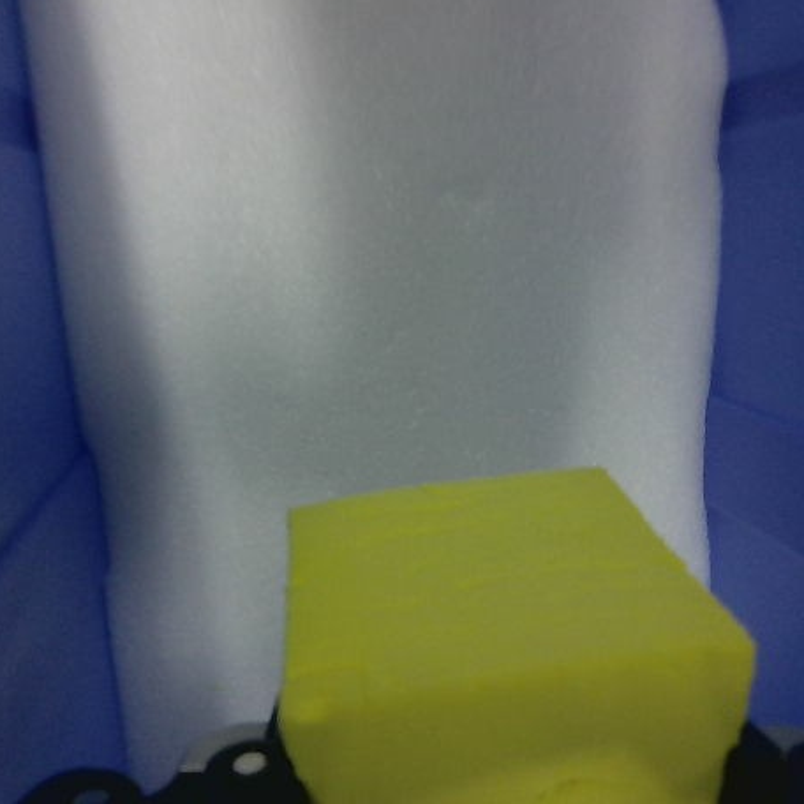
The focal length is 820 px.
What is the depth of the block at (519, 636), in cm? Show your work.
Real span ≈ 6.5 cm
Edges: (286, 636), (748, 636)
Apparent span = 748 − 286 = 462 px
Depth = focal length × real span ÷ apparent span = 820 × 6.5 ÷ 462 = 11.5 cm
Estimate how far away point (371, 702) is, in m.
0.105
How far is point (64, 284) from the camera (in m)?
0.201
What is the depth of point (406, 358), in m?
0.220
